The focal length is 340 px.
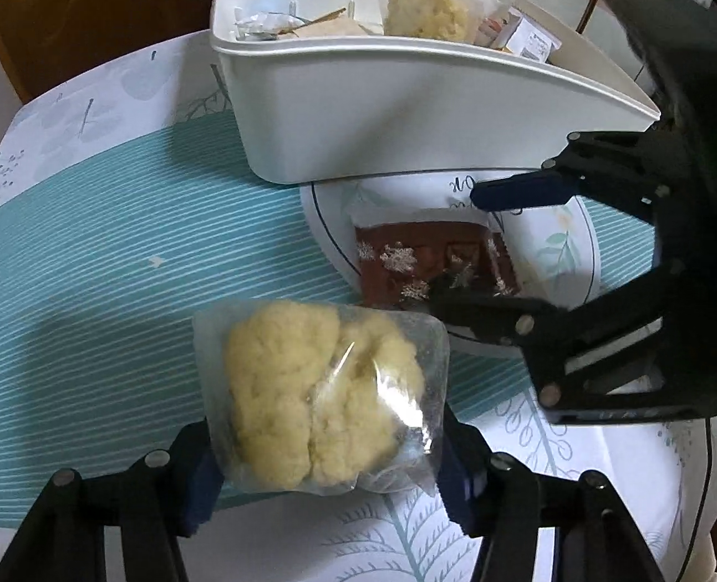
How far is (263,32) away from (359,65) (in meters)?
0.198

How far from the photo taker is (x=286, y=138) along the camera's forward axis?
0.454 feet

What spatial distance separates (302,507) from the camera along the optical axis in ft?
0.367

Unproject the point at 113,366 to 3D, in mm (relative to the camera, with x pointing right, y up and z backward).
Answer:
(-109, -33, -121)

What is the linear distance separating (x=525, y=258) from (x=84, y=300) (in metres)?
0.238

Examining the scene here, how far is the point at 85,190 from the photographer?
15.9 cm

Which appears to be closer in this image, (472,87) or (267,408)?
(267,408)

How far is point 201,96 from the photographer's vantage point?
0.206 meters

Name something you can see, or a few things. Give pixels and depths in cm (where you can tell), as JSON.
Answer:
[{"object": "white bin", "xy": [384, 115], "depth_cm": 14.0}, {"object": "wooden door", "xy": [67, 4]}]

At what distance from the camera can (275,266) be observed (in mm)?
154

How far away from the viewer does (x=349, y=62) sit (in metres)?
0.107

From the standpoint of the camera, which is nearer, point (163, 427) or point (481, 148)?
point (163, 427)

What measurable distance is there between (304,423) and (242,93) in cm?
12.1

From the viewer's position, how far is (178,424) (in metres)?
0.117

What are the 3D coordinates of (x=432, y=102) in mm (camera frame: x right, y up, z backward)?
(36, 86, -137)

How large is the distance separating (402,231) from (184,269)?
10.3 centimetres

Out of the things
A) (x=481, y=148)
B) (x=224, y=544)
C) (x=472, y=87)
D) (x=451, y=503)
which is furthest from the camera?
(x=481, y=148)

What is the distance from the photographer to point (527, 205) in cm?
15.5
